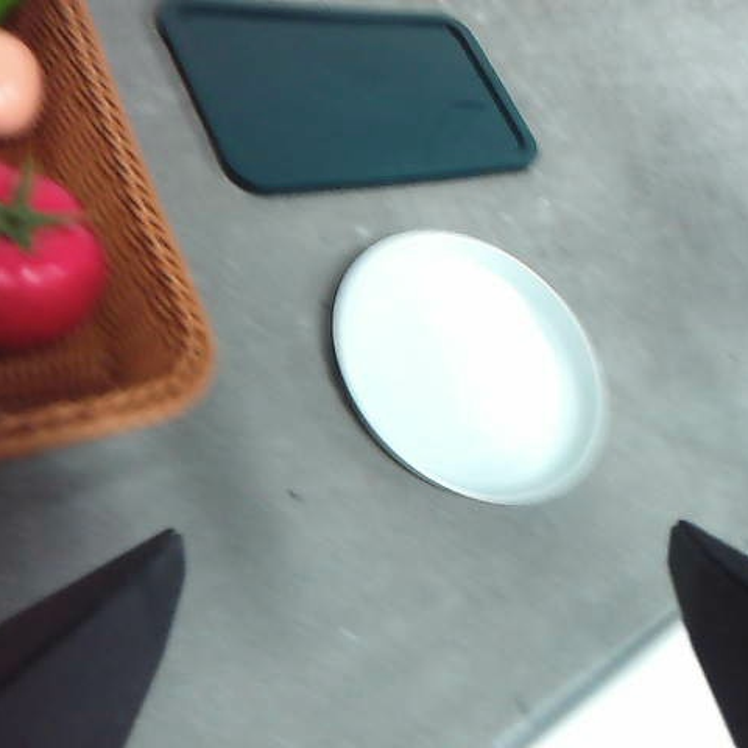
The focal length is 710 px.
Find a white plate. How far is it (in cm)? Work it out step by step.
Location: (468, 365)
Opposite edges: (358, 258), (578, 479)
Span in the image = √((578 - 358)² + (479 - 258)²) = 312 px
Real span ≈ 19.3 cm
Depth = focal length · real span / span in the image = 710 · 19.3 / 312 = 43.9 cm
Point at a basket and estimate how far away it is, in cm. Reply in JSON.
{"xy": [134, 365], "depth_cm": 33.3}
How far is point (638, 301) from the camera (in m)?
0.565
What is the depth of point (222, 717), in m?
0.307
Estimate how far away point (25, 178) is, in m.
0.294
